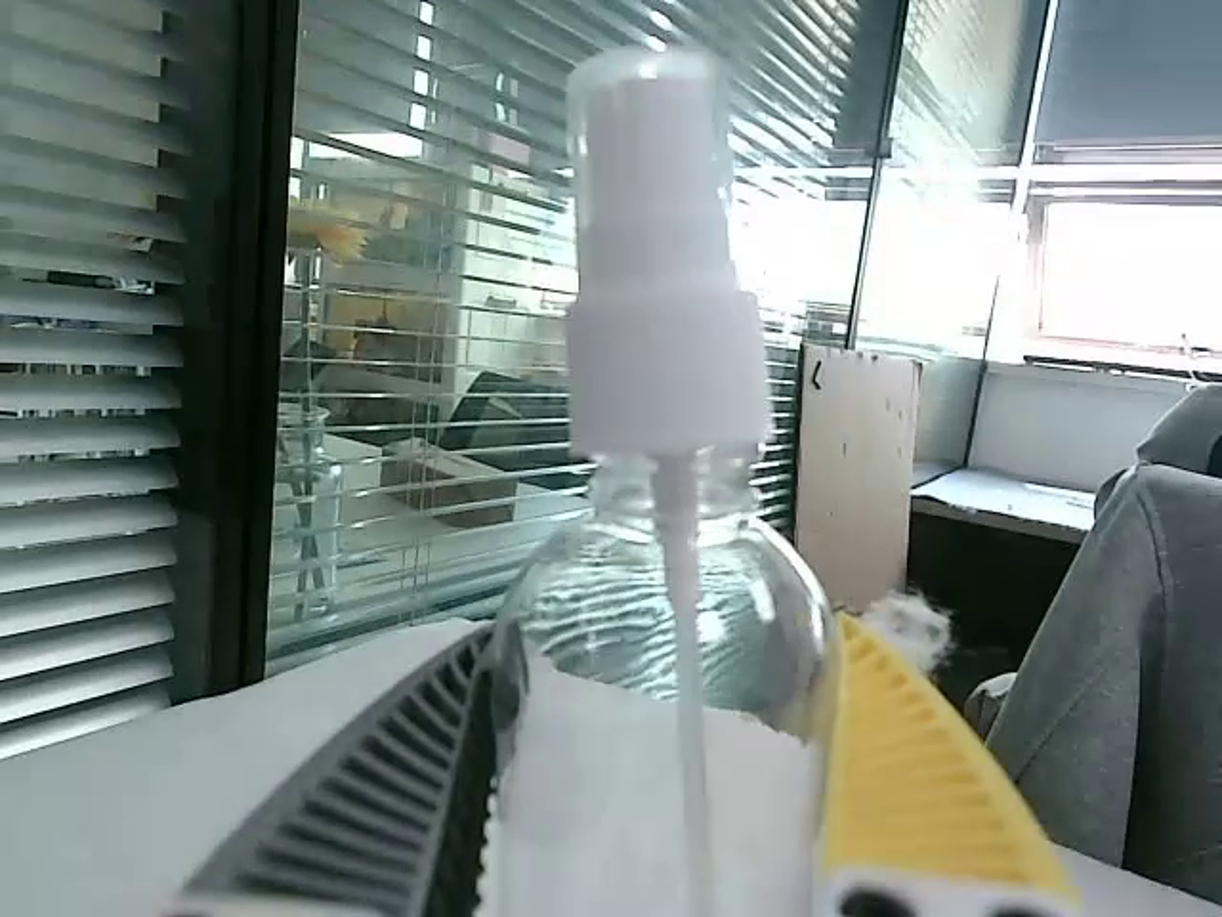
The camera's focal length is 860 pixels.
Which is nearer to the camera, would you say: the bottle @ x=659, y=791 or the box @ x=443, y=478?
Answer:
It looks like the bottle is nearer.
